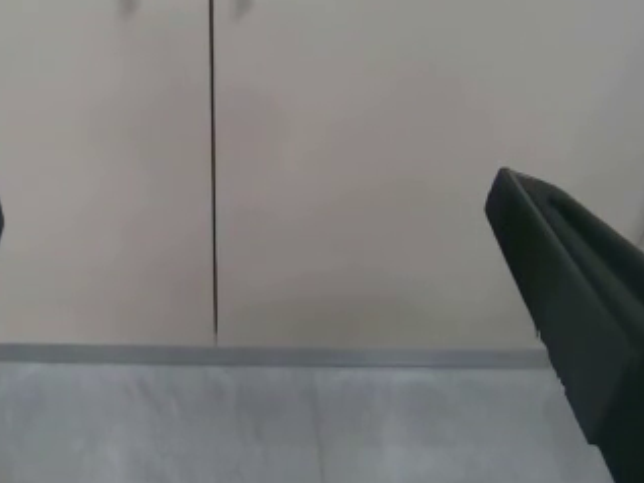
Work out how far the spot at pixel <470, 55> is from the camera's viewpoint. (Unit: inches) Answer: 20 inches
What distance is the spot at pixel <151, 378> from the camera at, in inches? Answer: 31 inches
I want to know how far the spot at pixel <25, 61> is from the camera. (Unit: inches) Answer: 18 inches
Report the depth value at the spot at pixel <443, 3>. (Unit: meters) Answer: 0.47 meters
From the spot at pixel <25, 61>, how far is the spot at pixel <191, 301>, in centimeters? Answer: 29 centimeters
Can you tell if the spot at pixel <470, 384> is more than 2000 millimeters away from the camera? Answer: no
